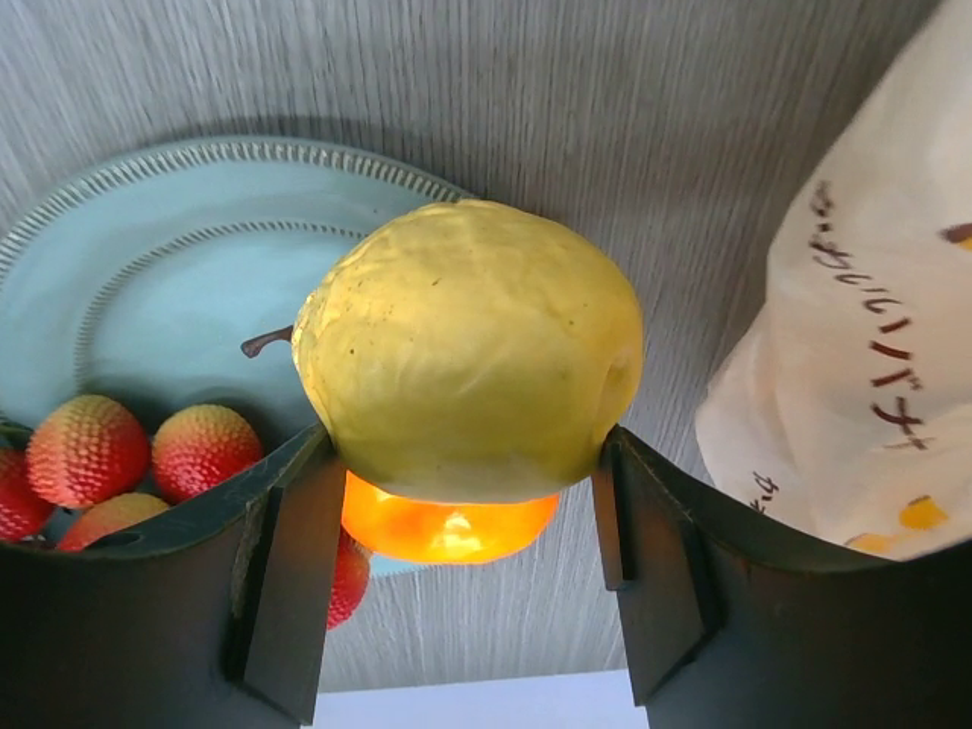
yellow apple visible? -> yes
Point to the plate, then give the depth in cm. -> column 169, row 258, 18 cm
